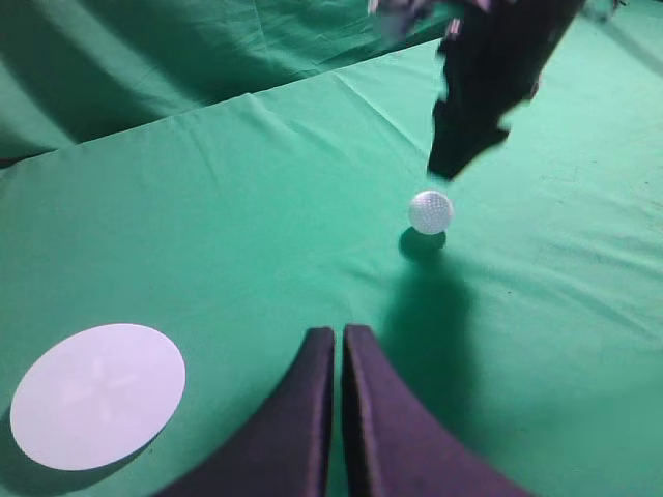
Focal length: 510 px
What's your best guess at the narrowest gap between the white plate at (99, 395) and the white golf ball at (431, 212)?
~22.5 cm
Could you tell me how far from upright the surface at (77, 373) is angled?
~83°
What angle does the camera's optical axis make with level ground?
~43°
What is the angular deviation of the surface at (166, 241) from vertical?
~90°
